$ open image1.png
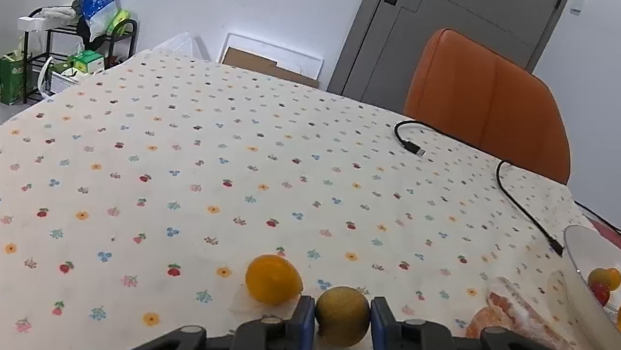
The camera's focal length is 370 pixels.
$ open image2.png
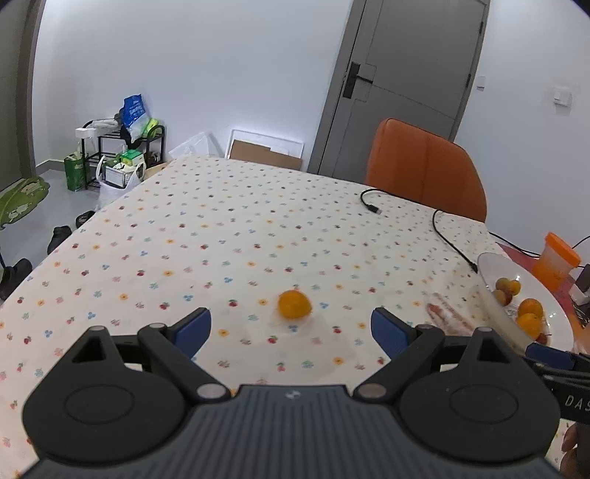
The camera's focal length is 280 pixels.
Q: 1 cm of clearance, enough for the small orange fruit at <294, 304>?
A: No.
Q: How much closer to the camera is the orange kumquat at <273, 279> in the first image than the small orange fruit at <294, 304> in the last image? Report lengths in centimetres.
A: 4.7 cm.
